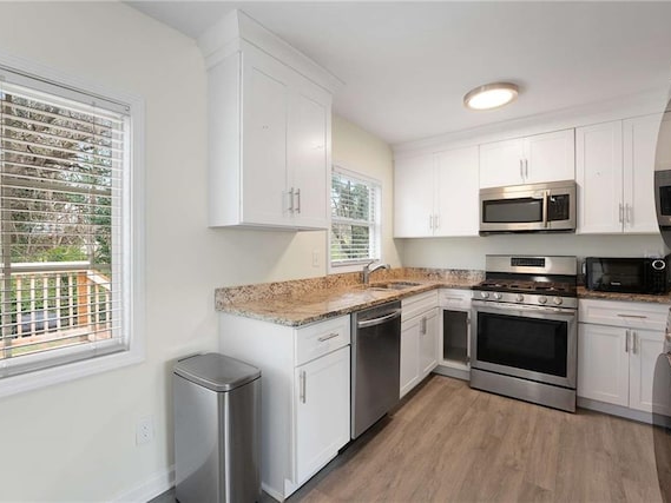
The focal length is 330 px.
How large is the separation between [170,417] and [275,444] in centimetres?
61

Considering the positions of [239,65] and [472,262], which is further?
[472,262]

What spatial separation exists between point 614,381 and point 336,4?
327cm

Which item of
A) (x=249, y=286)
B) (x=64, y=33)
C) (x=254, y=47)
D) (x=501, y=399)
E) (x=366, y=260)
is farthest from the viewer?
(x=366, y=260)

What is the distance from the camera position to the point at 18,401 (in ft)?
4.30

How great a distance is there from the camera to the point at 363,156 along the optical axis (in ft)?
11.1

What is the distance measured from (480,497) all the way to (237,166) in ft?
7.27

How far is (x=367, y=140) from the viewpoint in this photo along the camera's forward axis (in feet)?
11.3

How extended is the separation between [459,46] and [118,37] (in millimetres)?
1877

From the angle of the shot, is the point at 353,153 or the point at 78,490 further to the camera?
the point at 353,153

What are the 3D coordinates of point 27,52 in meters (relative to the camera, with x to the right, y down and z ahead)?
(-1.29, -0.84, 1.34)

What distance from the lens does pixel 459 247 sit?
12.6 feet

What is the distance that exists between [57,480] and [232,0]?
7.77 ft

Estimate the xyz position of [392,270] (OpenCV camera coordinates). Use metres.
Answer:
(0.67, 0.22, 3.87)

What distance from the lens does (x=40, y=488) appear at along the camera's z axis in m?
1.36

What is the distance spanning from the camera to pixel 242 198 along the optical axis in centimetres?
179

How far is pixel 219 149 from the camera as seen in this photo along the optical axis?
6.22 ft

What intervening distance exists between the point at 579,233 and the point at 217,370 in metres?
3.19

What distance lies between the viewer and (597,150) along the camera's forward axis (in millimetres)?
2851

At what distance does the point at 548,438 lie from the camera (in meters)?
2.28

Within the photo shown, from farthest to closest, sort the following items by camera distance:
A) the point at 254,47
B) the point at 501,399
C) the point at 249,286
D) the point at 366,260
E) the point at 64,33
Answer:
the point at 366,260, the point at 501,399, the point at 249,286, the point at 254,47, the point at 64,33

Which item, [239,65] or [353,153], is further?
[353,153]

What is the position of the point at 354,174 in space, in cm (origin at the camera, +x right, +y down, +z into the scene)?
(19, -77, 327)
